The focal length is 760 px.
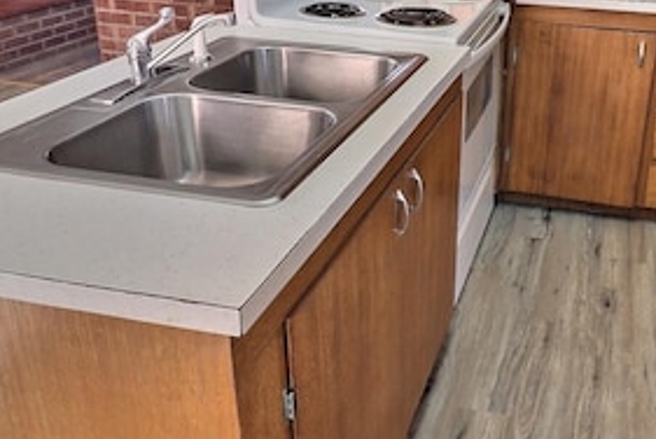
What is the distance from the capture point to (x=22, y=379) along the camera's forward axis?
42.2 inches

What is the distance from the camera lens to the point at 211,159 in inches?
61.7

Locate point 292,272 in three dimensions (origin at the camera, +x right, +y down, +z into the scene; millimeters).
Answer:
(-38, 62, 987)

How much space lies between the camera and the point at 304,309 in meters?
1.09

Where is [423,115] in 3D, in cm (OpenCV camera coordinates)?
(19, -21, 149)

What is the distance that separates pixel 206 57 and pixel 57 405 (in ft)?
2.82

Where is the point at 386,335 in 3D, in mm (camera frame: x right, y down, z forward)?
(118, 216, 1499)

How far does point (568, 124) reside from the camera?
274cm

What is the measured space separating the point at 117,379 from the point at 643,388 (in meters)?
1.54

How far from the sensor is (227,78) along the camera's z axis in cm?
171

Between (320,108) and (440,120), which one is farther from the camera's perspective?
(440,120)

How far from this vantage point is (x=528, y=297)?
245 cm

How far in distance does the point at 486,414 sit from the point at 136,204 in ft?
4.07

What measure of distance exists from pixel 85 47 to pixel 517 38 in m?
3.56

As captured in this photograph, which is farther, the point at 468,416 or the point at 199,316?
the point at 468,416

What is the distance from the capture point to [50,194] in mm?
1141

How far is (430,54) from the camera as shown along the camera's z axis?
69.4 inches

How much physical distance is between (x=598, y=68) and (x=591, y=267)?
2.33 ft

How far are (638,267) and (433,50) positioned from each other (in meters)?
1.28

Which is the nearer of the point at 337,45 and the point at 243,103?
the point at 243,103

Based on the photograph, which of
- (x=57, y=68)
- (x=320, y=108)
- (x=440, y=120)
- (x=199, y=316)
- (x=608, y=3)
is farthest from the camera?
(x=57, y=68)

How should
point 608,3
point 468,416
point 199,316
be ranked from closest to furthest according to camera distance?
point 199,316 → point 468,416 → point 608,3

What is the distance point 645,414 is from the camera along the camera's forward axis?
1.96 metres
